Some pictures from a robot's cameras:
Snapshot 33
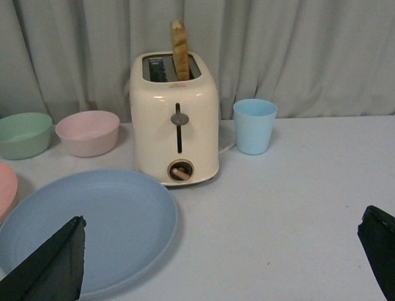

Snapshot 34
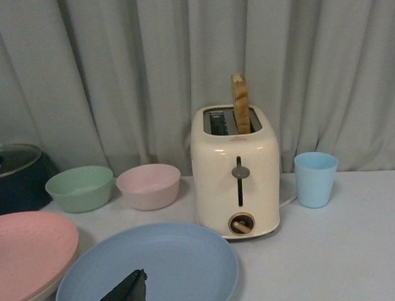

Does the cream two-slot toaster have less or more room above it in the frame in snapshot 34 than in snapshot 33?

more

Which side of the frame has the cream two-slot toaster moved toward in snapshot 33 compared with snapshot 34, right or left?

left

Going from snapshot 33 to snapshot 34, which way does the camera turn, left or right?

left

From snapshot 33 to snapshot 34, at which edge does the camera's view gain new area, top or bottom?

top

